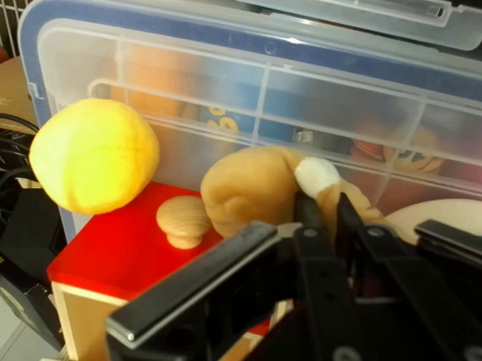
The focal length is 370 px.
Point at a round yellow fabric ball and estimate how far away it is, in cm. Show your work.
Pixel: (94, 154)
Opposite edges: (52, 198), (138, 113)
Apparent size = sqrt((138 - 52)**2 + (198 - 113)**2) = 121 px
Physical size ~ 6.5 cm
Depth = focal length * physical size / apparent size = 370 * 6.5 / 121 = 19.9 cm
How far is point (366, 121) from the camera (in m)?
0.21
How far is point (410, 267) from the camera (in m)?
0.10
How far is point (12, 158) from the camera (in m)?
0.43
